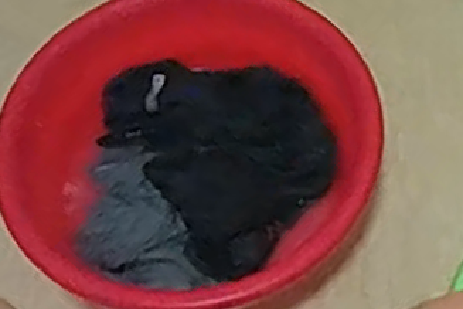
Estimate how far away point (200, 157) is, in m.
0.924
